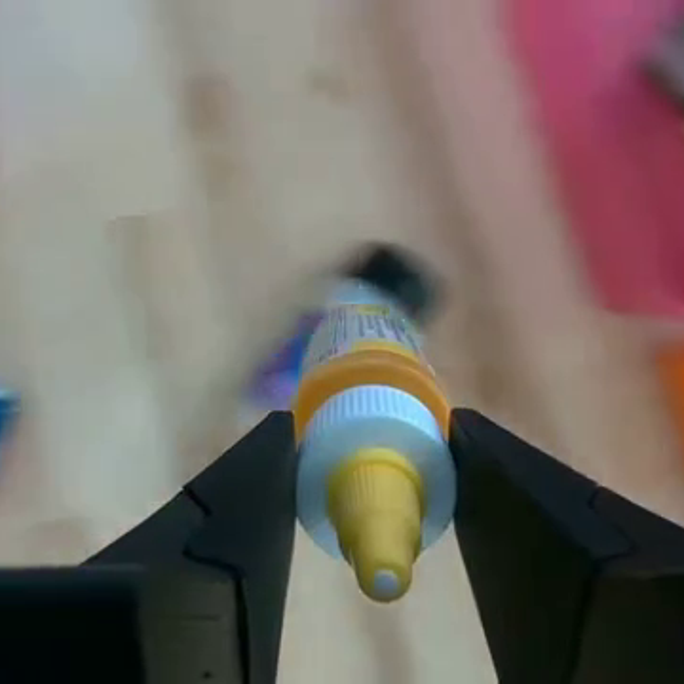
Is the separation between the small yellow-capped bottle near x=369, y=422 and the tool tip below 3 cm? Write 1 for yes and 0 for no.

1

